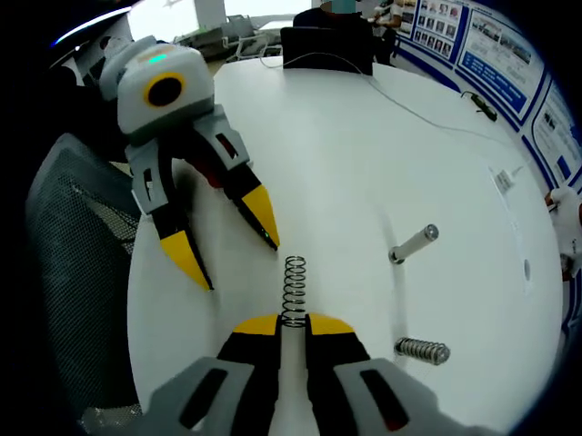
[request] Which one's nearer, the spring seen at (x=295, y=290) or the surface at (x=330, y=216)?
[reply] The spring seen at (x=295, y=290), it seems.
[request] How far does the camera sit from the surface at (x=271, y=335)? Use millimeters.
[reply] Roughly 76mm.
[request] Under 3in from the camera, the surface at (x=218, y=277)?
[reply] nope
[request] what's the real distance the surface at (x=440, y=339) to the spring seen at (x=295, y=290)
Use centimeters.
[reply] It comes to 15.5cm.
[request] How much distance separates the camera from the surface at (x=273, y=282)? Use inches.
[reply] Maybe 5.9in.
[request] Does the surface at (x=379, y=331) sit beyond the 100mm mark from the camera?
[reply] yep
